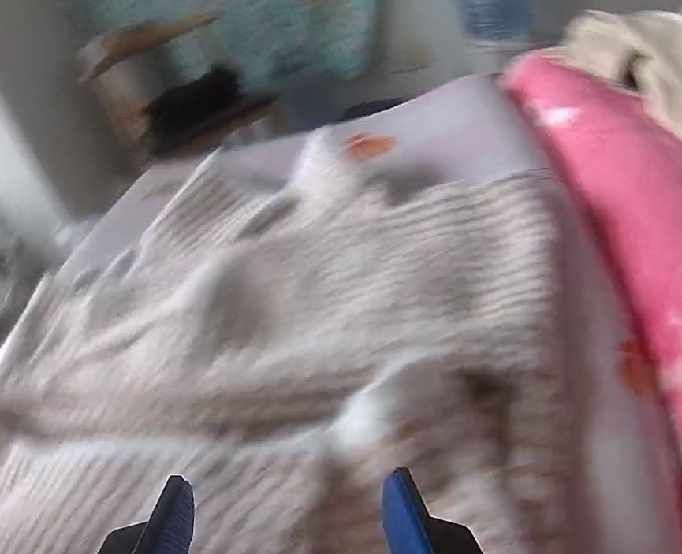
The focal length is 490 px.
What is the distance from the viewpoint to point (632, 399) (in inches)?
7.31

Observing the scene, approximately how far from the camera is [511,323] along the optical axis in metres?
0.21

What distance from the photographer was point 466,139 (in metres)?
0.43

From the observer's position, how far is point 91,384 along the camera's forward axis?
10.23 inches

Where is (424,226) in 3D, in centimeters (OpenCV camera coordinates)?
(5.3, -3.3, 30.3)

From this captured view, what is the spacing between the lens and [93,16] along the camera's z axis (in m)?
1.58

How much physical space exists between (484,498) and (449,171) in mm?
290

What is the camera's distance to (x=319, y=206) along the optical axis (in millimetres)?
373

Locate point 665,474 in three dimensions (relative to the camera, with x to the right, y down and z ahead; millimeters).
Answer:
(139, 72, 157)

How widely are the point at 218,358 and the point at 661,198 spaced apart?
29.8 cm

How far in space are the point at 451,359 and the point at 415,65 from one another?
175.2 cm

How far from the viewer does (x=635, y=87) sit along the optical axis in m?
0.42

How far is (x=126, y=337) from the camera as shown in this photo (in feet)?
0.93

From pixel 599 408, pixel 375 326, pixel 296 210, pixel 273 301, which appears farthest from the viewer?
pixel 296 210

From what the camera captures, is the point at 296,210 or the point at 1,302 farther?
the point at 1,302

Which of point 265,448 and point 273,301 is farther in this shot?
point 273,301

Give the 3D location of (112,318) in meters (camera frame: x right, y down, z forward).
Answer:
(-0.163, 0.026, 0.321)

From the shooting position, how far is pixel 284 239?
334mm

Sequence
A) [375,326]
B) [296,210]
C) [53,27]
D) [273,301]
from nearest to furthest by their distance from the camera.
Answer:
1. [375,326]
2. [273,301]
3. [296,210]
4. [53,27]

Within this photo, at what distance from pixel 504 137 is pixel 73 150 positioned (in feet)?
5.34

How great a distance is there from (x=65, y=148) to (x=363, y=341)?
5.624 feet

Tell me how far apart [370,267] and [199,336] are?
10.5cm

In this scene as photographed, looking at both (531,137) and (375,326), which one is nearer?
(375,326)
